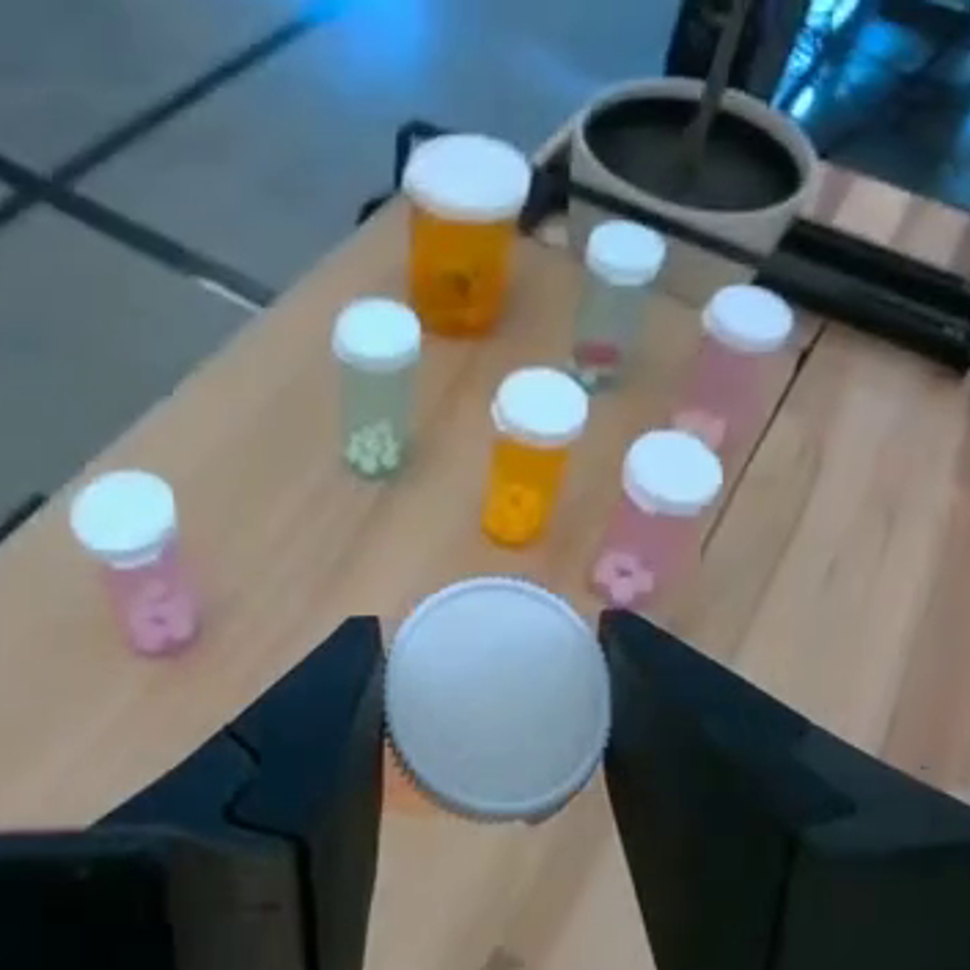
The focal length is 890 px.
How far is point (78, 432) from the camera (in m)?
1.633
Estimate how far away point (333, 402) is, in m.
0.343
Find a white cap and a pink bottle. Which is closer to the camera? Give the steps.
White cap: pixel (468, 174), depth ≈ 32.5 cm
Pink bottle: pixel (122, 512), depth ≈ 23.3 cm
Depths: 23.3 < 32.5
Closer to the camera: pink bottle
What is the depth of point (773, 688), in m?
0.440
